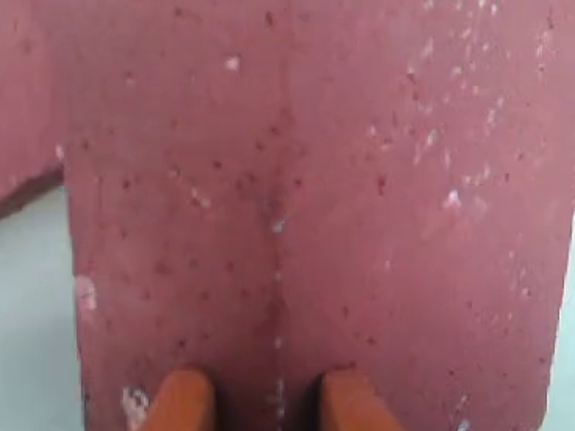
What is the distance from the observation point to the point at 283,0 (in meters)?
0.09

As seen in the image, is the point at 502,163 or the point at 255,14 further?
the point at 502,163

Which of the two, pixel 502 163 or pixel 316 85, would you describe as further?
pixel 502 163

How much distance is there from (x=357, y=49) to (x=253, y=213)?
0.99 inches

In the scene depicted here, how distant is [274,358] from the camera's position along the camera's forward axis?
0.338 ft

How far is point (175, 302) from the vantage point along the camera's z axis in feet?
0.36

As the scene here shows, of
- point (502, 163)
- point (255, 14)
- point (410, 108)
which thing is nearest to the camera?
point (255, 14)

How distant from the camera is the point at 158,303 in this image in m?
0.11

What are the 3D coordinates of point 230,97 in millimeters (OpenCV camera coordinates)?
(-7, -15, 96)

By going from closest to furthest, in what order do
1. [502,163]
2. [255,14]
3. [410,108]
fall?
[255,14]
[410,108]
[502,163]

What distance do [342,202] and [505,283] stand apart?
6.0 centimetres

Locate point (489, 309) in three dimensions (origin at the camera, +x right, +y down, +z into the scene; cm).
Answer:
(3.9, 1.8, 14.9)

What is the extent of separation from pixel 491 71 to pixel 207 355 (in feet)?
0.21

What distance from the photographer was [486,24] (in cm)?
12.4

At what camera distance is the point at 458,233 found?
13.2 cm

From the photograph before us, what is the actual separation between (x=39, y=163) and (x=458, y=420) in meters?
0.11

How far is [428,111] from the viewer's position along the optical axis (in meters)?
0.12

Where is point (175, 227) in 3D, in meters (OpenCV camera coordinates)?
(-0.016, 0.002, 0.107)

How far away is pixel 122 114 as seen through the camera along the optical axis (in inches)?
4.22

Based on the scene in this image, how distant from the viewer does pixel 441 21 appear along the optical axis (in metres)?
0.11

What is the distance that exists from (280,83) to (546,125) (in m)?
0.08
